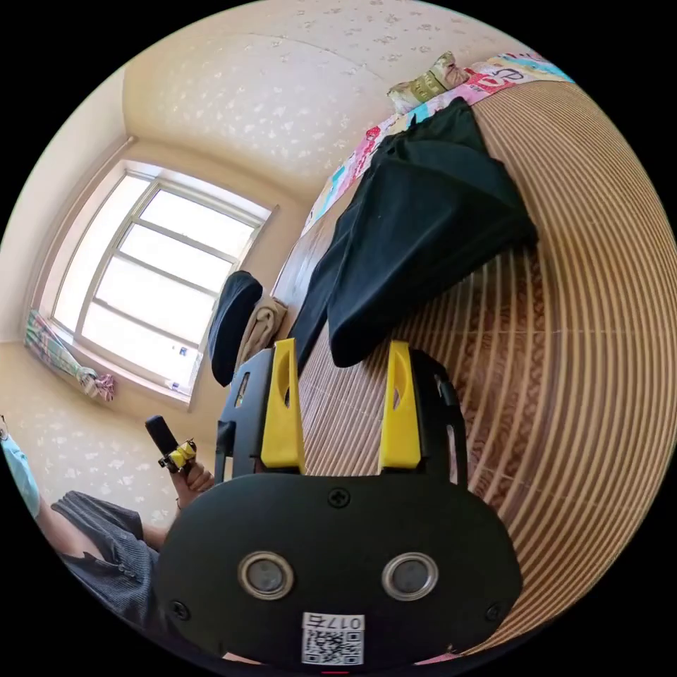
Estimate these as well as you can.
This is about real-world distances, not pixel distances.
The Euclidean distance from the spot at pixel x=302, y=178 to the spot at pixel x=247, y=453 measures 2.08 m.
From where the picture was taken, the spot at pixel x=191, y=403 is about 1.45 m away.
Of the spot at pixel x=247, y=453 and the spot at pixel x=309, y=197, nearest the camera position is the spot at pixel x=247, y=453.
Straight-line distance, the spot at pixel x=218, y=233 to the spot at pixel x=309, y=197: 1.00 m.
